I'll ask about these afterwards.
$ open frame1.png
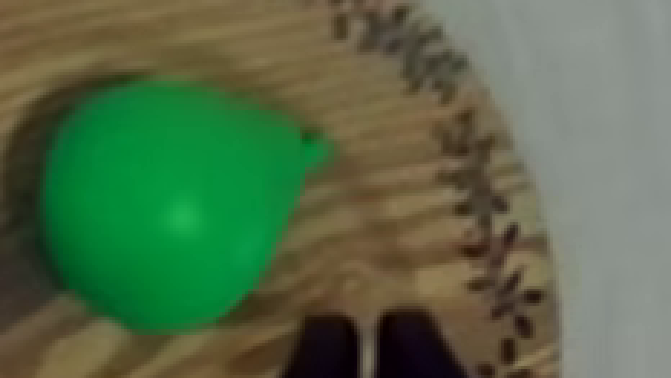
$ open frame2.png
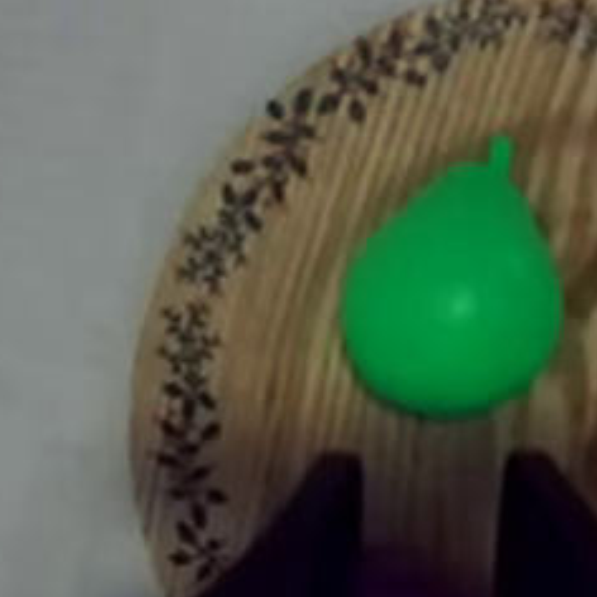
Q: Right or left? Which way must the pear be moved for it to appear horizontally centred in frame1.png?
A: Right
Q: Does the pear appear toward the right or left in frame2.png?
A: Right
